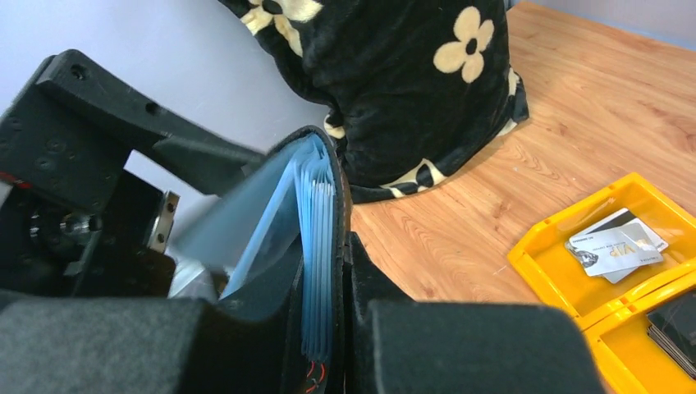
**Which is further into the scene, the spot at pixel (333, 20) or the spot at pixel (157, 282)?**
spot at pixel (333, 20)

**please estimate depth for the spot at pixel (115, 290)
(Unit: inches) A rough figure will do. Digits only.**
7

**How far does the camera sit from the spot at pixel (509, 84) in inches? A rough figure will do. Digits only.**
23

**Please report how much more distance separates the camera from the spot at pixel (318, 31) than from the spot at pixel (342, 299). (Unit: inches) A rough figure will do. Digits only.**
13

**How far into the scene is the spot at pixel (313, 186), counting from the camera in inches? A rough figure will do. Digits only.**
4

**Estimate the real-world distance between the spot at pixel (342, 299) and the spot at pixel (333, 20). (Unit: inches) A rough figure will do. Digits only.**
15

